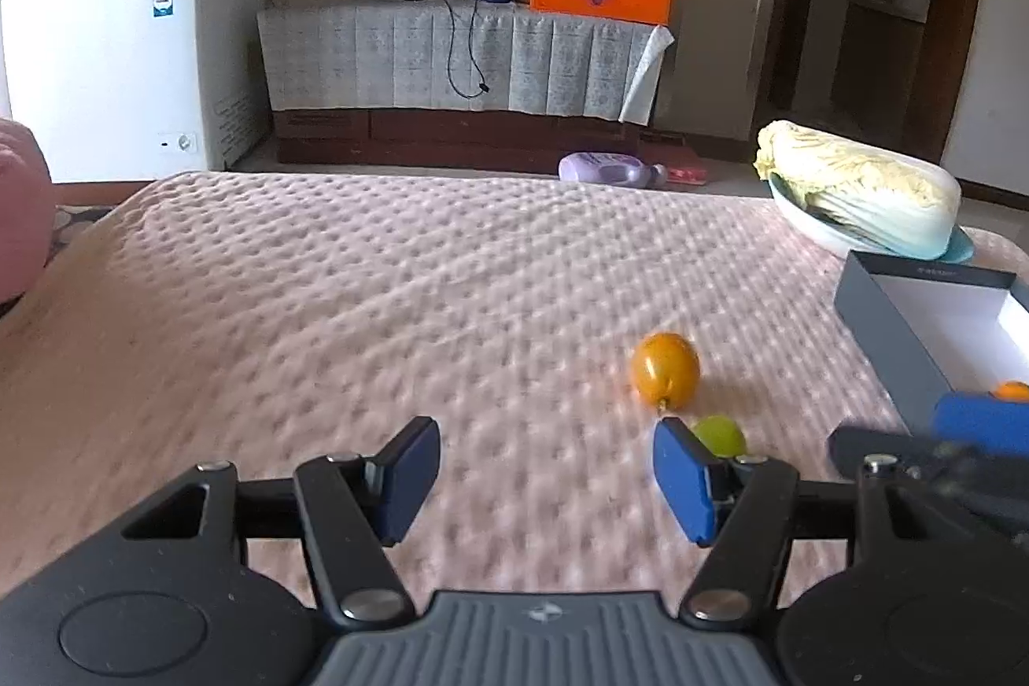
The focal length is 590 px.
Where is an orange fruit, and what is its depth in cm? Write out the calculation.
Pixel: (665, 369)
Endpoints: (630, 376), (699, 365)
Span in the image = √((699 − 630)² + (376 − 365)²) = 70 px
Real span ≈ 3.3 cm
Distance = focal length × real span / span in the image = 590 × 3.3 / 70 = 27.8 cm
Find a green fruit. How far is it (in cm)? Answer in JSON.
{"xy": [726, 429], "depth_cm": 23.4}
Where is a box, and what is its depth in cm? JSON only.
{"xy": [935, 330], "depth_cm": 34.9}
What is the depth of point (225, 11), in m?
1.417
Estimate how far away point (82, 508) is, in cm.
17.4
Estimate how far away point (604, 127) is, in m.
1.732
